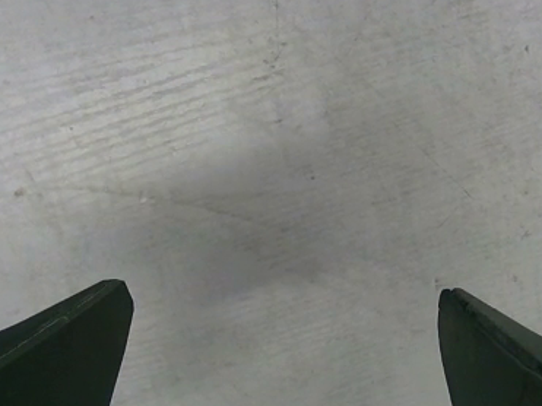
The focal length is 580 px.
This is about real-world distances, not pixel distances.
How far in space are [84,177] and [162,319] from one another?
0.064m

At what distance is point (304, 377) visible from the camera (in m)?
0.243

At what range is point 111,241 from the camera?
22.9 centimetres

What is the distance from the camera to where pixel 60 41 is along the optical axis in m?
0.220

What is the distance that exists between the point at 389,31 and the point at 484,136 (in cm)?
6.0

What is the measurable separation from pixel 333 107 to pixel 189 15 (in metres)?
0.066

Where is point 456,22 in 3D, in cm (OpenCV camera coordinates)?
(7.6, -7.4, 23.6)

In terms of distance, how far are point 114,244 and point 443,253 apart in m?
0.137

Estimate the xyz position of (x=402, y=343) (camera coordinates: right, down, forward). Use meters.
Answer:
(0.058, 0.062, 0.247)

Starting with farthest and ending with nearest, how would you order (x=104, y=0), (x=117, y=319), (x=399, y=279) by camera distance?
(x=399, y=279)
(x=104, y=0)
(x=117, y=319)

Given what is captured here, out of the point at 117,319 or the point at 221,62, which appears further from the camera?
the point at 221,62

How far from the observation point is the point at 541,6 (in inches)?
9.40

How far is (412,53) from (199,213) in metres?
0.108

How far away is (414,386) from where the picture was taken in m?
0.249

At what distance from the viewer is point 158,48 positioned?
224mm

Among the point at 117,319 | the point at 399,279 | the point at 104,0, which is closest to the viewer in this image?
the point at 117,319

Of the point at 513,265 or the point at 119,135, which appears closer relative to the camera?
the point at 119,135

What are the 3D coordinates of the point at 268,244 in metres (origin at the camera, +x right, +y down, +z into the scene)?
(-0.001, 0.017, 0.236)

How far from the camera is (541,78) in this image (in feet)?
0.794

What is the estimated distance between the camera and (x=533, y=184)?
0.808ft

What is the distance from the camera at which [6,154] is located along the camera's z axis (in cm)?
22.2

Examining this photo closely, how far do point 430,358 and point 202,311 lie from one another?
10.3 cm
